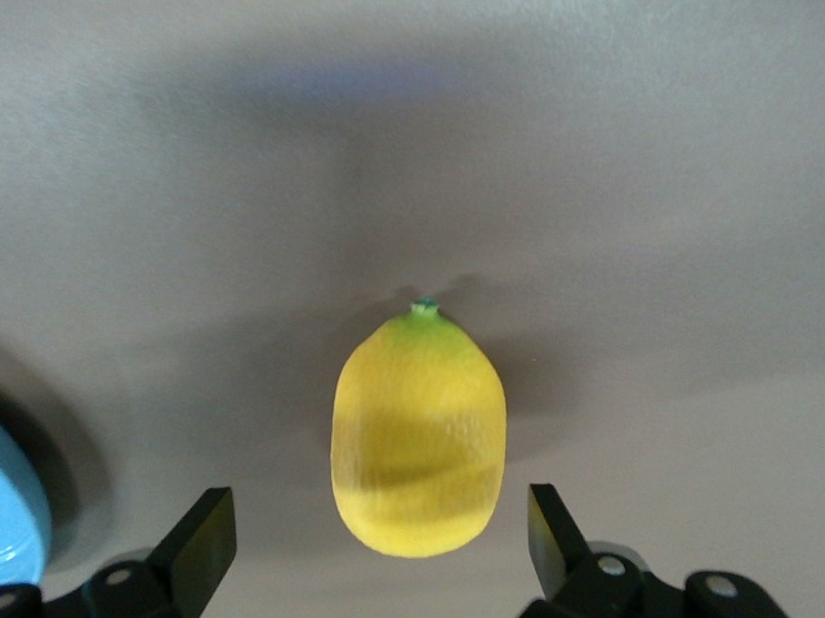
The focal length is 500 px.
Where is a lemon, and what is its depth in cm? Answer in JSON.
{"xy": [419, 415], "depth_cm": 15.0}
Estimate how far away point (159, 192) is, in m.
0.17
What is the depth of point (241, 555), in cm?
27.0
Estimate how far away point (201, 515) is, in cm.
12.9
